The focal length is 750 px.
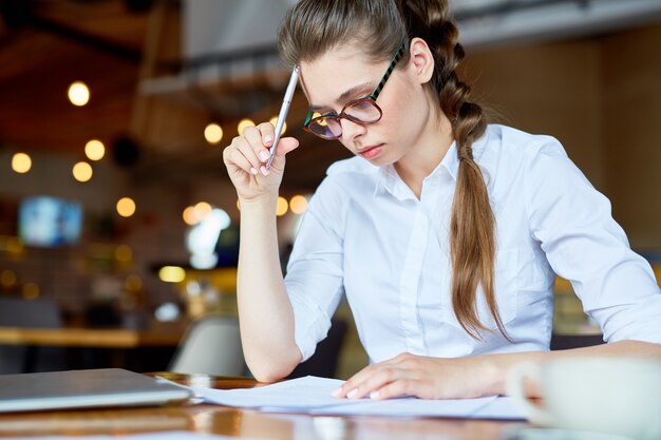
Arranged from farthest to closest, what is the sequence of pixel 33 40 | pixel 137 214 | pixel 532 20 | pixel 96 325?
pixel 137 214
pixel 33 40
pixel 532 20
pixel 96 325

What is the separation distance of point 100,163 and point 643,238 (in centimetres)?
785

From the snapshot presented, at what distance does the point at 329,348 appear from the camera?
1.94m

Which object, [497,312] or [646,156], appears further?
[646,156]

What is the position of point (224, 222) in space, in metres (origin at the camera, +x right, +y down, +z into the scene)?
(-1.49, 0.03, 10.45)

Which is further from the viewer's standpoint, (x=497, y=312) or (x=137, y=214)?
(x=137, y=214)

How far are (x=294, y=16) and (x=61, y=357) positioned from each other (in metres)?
3.22

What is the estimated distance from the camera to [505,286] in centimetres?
124

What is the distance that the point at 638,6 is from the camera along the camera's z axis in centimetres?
526

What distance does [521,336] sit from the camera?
1264 millimetres

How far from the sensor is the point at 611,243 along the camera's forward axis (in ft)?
3.57

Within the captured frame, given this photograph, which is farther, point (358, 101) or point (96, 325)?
point (96, 325)

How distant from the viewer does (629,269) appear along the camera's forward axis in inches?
41.8

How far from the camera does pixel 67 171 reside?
10.9 m

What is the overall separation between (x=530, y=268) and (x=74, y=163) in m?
10.6

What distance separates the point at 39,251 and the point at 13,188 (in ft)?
3.12

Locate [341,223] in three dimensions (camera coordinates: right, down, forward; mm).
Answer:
(22, 6, 1472)

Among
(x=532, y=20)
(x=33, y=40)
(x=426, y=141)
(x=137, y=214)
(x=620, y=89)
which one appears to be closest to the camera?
(x=426, y=141)

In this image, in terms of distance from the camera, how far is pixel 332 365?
195cm

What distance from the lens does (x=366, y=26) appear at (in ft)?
3.96

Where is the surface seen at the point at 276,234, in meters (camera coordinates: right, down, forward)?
(-0.09, 0.02, 1.24)

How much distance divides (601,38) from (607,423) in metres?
7.16

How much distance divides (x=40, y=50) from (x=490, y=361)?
346 inches
